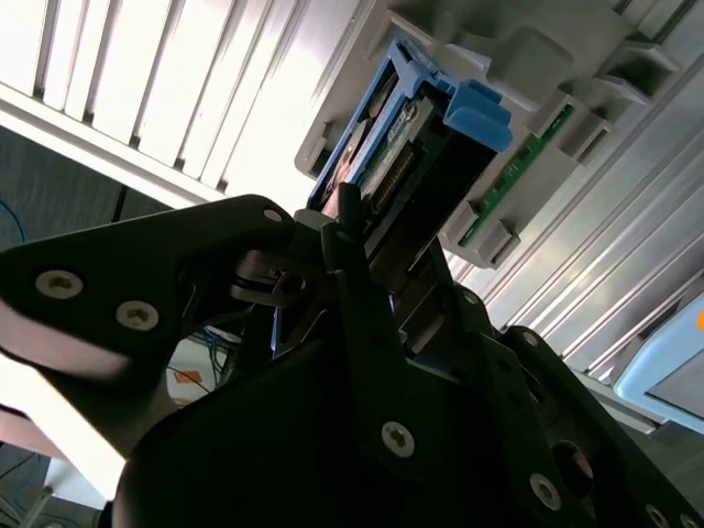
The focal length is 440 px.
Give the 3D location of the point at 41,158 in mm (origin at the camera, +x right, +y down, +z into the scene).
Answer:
(-905, -300, 1257)

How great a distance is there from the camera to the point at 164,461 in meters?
0.06

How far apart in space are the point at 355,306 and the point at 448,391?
26 mm

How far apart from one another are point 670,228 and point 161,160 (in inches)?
18.11

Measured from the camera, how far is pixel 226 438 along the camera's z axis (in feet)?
0.20

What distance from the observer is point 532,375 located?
11.4 cm

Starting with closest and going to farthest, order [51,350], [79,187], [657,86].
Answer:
[51,350]
[657,86]
[79,187]

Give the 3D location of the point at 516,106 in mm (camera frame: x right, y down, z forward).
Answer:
(128, -121, 336)

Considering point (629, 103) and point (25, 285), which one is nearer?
point (25, 285)

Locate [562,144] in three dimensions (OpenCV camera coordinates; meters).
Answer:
(0.171, -0.095, 0.349)

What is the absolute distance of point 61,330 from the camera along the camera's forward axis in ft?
0.20

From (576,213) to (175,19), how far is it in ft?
1.20

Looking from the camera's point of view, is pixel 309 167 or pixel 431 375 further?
pixel 309 167

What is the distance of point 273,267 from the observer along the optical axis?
0.11 metres

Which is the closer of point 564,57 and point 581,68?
point 564,57

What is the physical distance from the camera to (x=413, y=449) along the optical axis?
0.218ft

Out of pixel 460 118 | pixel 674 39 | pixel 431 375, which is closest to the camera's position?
pixel 431 375

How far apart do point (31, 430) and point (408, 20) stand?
0.32 m

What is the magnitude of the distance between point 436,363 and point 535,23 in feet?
0.97

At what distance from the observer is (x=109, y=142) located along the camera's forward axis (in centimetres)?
36.9

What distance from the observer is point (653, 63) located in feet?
0.96

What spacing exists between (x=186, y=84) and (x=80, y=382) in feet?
1.09

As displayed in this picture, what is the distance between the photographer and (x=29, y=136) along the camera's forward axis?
0.37 meters
